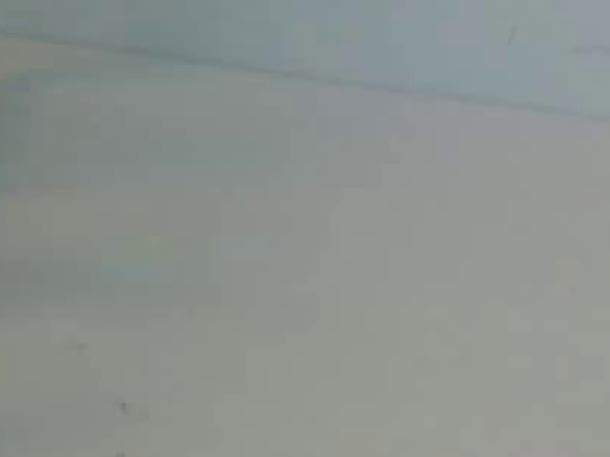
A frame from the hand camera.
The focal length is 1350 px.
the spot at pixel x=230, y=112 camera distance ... 0.55 m
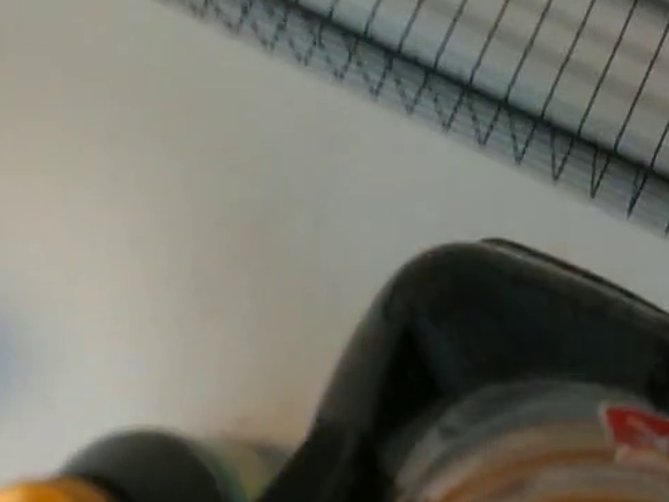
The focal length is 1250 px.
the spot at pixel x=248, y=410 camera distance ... 0.46 m
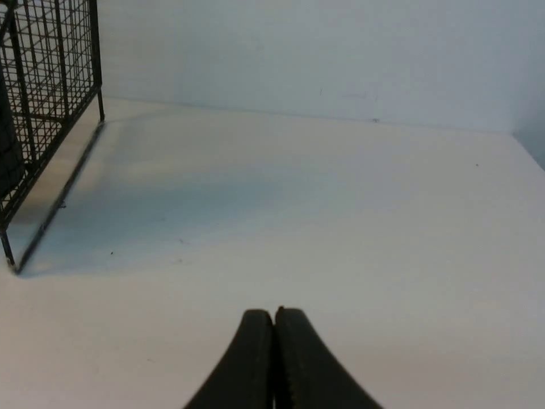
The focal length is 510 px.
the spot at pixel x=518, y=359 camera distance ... 0.34 m
